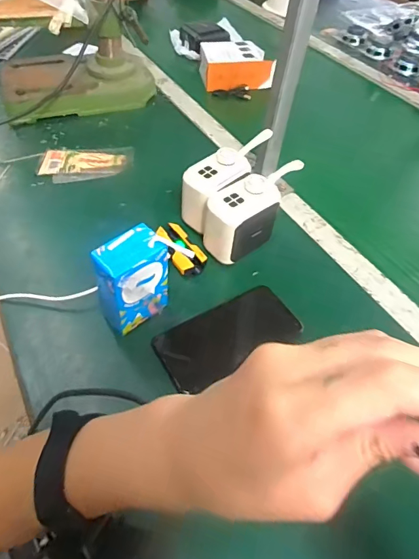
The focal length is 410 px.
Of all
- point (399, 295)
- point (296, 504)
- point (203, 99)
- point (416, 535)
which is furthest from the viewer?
point (203, 99)

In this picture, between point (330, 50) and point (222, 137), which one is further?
point (330, 50)

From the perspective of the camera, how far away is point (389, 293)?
52.1cm

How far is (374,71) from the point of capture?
90.1 centimetres

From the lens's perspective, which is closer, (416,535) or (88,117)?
(416,535)

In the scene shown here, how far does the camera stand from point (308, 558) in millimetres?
370

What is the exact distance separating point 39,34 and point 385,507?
3.587 feet

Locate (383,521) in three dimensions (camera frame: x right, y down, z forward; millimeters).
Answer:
(134, 183, 358)

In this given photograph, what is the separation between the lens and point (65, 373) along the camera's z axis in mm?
439

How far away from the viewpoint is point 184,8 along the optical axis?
4.750 feet

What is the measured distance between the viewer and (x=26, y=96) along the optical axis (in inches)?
26.87

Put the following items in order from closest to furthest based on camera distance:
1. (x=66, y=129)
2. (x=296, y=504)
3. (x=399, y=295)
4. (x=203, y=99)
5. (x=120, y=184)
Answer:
(x=296, y=504) → (x=399, y=295) → (x=120, y=184) → (x=66, y=129) → (x=203, y=99)

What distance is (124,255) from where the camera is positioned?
0.40 meters

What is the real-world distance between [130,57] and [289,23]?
0.44 meters

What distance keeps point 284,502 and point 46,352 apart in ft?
1.11

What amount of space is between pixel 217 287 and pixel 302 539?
0.27m

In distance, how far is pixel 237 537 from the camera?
15.10 inches

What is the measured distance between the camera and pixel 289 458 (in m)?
0.15

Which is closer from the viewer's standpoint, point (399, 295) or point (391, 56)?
point (399, 295)

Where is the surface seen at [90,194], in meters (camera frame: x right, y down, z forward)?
(-0.178, -0.130, 0.598)

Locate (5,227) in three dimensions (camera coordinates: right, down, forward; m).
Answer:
(-0.276, -0.073, 0.543)

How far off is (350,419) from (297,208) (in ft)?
1.63

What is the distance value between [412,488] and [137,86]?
738 millimetres
